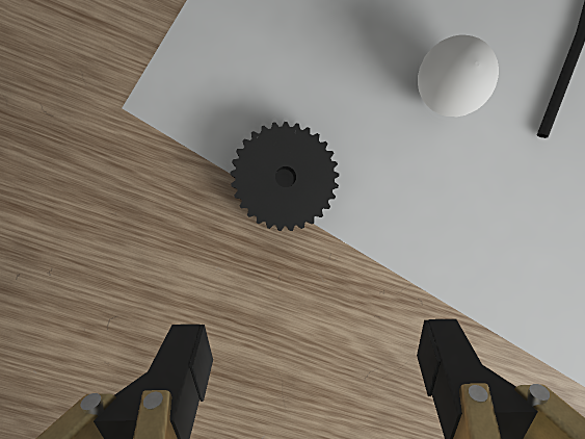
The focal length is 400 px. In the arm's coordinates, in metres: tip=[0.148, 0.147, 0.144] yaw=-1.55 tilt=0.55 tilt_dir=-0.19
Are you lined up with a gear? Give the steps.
Gear: pixel (294, 157)
Spot straight below the gripper: (290, 281)
Offset right in the image ≈ 0.002 m
Offset up in the image ≈ 0.067 m
Image right, in the arm's axes = (cos(yaw), sin(yaw)) = (cos(-1.55), sin(-1.55)) = (0.021, -1.000)
Image up, in the arm's axes = (-sin(yaw), cos(yaw)) = (1.000, 0.021)
Move = offset right × image right + offset up × image up = 0.002 × (0.021, -1.000) + 0.067 × (1.000, 0.021) = (0.067, -0.001) m
New position = tip + move = (0.148, 0.147) + (0.067, -0.001) = (0.215, 0.146) m
Distance to move = √(0.067² + (-0.001)²) = 0.067 m
Lined up (within 0.02 m)? 0.067 ≥ 0.02, so no
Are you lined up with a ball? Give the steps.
Ball: pixel (457, 75)
Spot straight below the gripper: (290, 281)
Offset right in the image ≈ 0.079 m
Offset up in the image ≈ 0.103 m
Image right, in the arm's axes = (cos(yaw), sin(yaw)) = (cos(-1.55), sin(-1.55)) = (0.021, -1.000)
Image up, in the arm's axes = (-sin(yaw), cos(yaw)) = (1.000, 0.021)
Move = offset right × image right + offset up × image up = 0.079 × (0.021, -1.000) + 0.103 × (1.000, 0.021) = (0.105, -0.077) m
New position = tip + move = (0.148, 0.147) + (0.105, -0.077) = (0.253, 0.070) m
Distance to move = √(0.105² + (-0.077)²) = 0.130 m
Lined up (within 0.02 m)? 0.130 ≥ 0.02, so no
